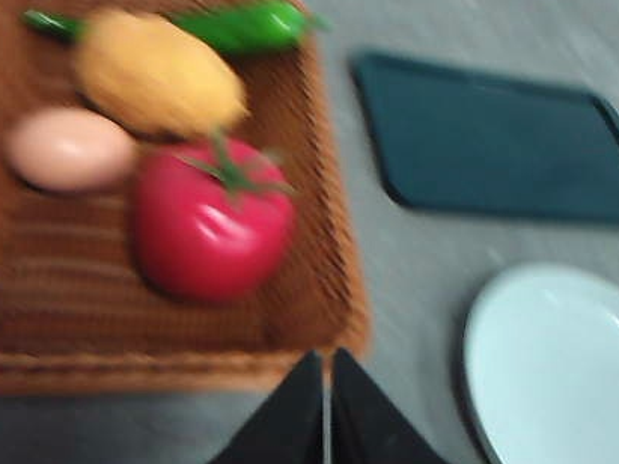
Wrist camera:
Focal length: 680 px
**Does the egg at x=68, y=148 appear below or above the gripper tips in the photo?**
above

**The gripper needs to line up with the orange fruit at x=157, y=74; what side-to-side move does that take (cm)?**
left by 9.2 cm

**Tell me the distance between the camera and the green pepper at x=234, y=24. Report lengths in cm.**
roughly 42.2 cm

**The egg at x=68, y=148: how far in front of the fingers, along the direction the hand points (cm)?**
roughly 22.2 cm

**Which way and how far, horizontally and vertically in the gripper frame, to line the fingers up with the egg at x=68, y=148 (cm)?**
left by 12.9 cm, down by 2.1 cm

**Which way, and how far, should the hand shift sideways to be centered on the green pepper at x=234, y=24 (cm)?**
left by 5.9 cm

